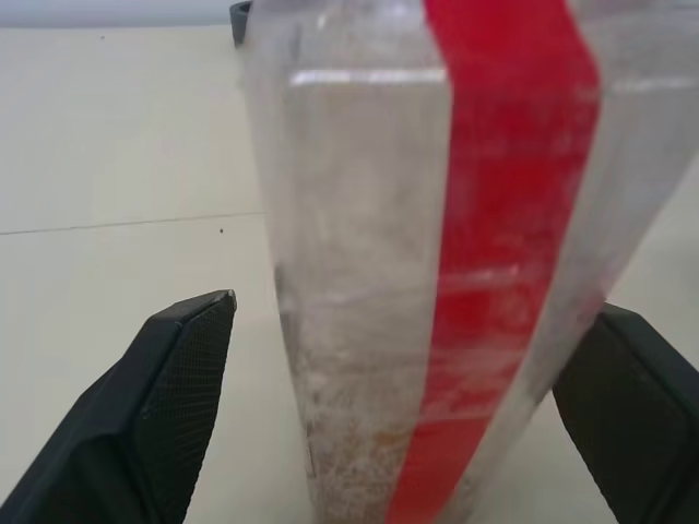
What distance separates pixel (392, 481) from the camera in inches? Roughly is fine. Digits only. 3
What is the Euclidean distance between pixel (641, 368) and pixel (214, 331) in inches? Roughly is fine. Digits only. 3
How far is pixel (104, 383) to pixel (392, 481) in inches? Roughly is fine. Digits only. 2
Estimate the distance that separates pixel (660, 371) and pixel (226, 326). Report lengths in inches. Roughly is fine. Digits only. 3
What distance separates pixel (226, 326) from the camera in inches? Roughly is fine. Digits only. 4
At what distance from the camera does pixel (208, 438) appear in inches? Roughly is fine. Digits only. 3
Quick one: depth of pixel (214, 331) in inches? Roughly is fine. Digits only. 3
